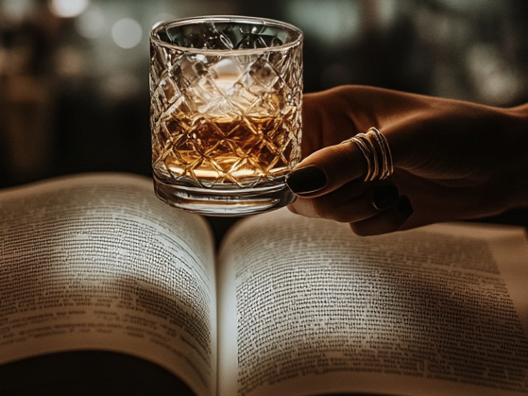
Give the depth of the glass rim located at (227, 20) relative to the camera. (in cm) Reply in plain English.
Depth: 90.0 cm.
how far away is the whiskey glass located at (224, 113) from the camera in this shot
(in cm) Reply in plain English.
Approximately 84.6 cm.
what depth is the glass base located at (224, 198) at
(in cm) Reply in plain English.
Depth: 84.6 cm.
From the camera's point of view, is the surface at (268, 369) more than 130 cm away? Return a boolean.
False
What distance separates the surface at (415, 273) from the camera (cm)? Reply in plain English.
Around 86.3 cm.
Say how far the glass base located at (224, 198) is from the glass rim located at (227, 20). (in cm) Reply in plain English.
Straight line: 10.9 cm.
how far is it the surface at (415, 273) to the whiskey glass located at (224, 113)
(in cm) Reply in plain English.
Just about 13.2 cm.
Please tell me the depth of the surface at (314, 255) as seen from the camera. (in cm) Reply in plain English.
It's about 87.8 cm away.
